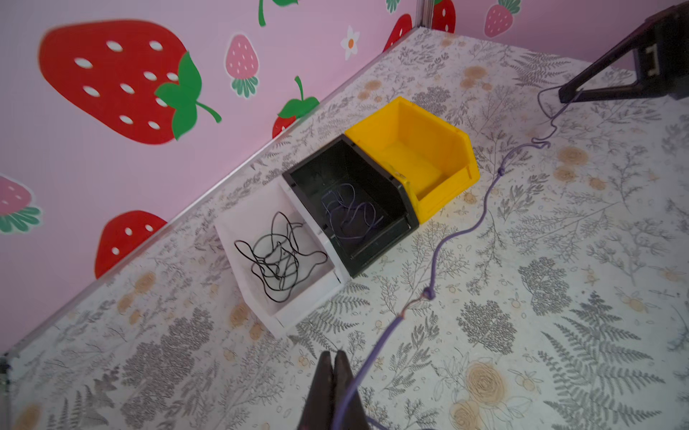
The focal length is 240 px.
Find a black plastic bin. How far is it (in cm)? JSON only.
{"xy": [341, 165], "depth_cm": 42.2}
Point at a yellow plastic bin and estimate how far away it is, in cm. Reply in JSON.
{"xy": [420, 148], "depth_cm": 42.7}
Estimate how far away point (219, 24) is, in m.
0.390
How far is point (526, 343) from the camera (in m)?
0.273
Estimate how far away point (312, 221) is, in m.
0.328
